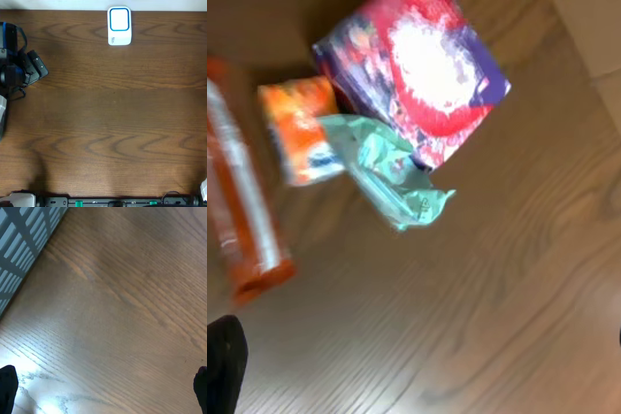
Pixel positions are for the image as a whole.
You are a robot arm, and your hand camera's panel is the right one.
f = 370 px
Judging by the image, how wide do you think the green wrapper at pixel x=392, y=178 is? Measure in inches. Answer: 1.9 inches
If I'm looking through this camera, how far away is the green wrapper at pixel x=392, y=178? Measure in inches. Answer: 11.2 inches
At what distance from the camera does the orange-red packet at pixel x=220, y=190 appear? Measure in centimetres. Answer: 26.2 centimetres
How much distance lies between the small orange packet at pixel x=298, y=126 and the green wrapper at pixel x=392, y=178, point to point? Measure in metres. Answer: 0.080 metres
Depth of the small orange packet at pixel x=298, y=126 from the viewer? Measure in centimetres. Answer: 27.9 centimetres
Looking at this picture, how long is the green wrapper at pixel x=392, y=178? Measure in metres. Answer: 0.113 metres
